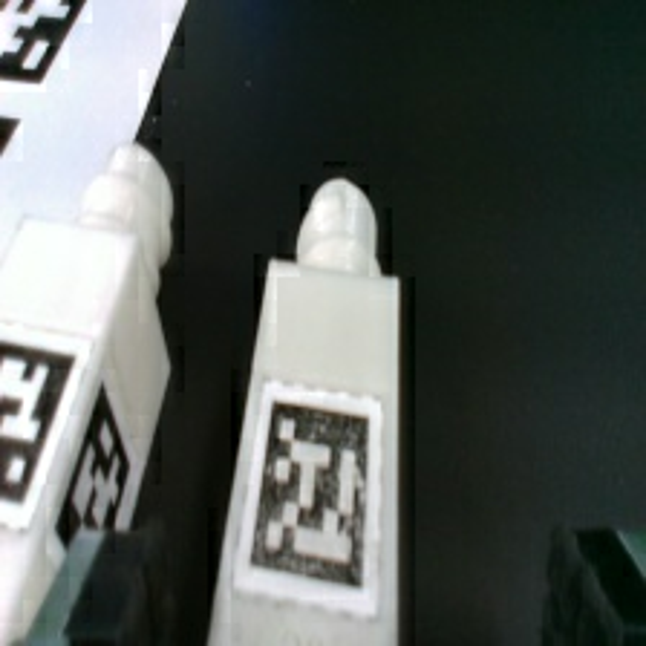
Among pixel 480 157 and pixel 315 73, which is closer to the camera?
pixel 480 157

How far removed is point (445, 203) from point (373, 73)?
0.05 metres

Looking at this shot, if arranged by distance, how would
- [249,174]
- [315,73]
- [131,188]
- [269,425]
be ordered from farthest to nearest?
[315,73] > [249,174] > [131,188] > [269,425]

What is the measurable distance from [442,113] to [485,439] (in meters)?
0.09

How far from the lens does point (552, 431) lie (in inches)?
4.82

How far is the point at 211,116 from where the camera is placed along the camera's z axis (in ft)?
0.58

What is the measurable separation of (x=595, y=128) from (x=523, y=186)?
1.54 inches

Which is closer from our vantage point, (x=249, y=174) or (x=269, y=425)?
(x=269, y=425)

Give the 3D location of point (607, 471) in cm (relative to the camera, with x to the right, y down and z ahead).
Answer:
(7.2, 2.2, 11.8)

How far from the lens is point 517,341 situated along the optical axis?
13.4 centimetres

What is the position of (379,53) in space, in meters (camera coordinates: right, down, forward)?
(0.022, -0.064, 0.195)

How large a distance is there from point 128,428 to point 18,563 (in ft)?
0.10

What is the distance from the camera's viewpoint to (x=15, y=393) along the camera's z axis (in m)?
0.09

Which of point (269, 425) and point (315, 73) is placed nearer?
point (269, 425)

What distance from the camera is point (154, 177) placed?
12.9 cm

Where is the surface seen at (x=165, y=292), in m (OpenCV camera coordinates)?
(-0.050, -0.004, 0.140)

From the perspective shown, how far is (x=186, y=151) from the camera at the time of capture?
6.59 inches

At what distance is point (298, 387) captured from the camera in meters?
0.09

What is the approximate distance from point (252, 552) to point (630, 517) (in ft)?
0.31

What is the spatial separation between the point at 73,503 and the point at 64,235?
0.04 meters

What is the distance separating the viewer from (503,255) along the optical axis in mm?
148

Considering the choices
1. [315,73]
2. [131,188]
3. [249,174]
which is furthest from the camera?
[315,73]

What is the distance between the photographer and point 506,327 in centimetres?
13.6
